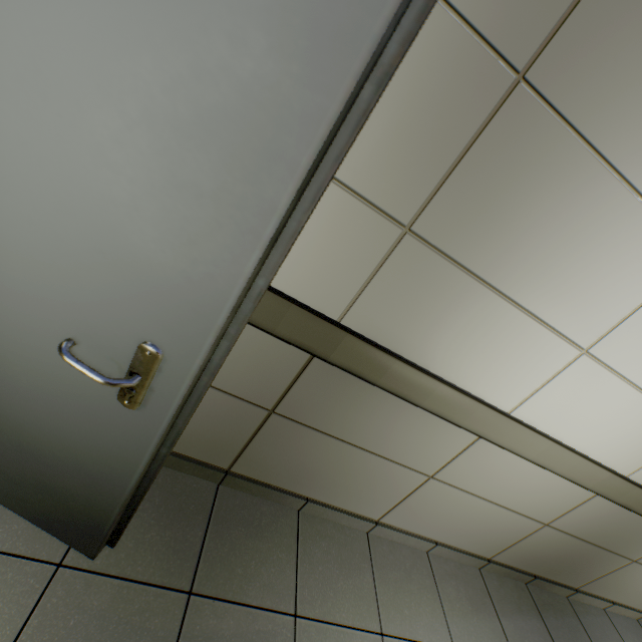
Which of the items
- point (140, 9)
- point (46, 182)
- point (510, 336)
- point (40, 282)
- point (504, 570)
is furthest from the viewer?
point (504, 570)

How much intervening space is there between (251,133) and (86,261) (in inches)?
19.2

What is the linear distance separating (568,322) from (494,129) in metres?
0.84

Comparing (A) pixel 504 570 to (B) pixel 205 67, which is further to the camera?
(A) pixel 504 570

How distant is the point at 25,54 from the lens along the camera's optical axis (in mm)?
597

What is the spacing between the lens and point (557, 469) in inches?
68.0

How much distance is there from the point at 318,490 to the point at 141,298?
154 cm

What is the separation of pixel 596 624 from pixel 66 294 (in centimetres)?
413

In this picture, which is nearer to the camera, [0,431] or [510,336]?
[0,431]

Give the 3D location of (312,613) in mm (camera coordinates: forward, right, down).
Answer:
(1517, -40, 1382)

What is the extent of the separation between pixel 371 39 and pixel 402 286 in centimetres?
82

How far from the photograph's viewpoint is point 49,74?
1.98 feet

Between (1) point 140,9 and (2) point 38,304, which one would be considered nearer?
(1) point 140,9

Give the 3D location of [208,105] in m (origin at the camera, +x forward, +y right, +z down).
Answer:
(0.57, -0.20, -0.38)

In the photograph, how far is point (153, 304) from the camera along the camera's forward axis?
0.75 m

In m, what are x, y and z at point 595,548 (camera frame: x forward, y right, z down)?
(2.26, 1.93, 1.60)

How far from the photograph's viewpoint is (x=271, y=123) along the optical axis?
0.56 m

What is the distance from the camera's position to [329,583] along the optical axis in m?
1.67

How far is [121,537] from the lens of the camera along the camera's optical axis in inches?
53.0

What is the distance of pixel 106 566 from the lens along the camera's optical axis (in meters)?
1.25

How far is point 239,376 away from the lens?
55.4 inches

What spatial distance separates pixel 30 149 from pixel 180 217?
34cm

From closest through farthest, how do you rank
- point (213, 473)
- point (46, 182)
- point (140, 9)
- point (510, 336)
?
point (140, 9)
point (46, 182)
point (510, 336)
point (213, 473)
